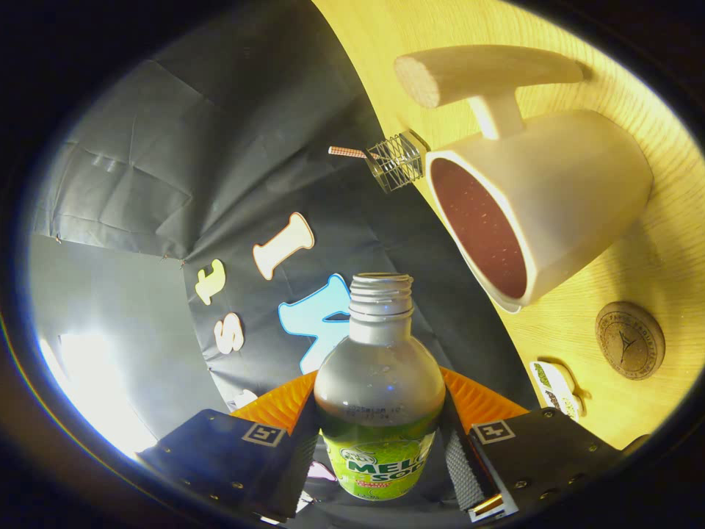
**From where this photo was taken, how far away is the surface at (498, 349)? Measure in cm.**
47 centimetres

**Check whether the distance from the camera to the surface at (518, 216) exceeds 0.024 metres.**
Yes

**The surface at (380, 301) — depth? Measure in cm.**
10 centimetres

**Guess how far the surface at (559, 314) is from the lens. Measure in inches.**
8 inches

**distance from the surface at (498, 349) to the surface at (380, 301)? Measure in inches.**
22 inches

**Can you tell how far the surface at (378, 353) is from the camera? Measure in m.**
0.09 metres

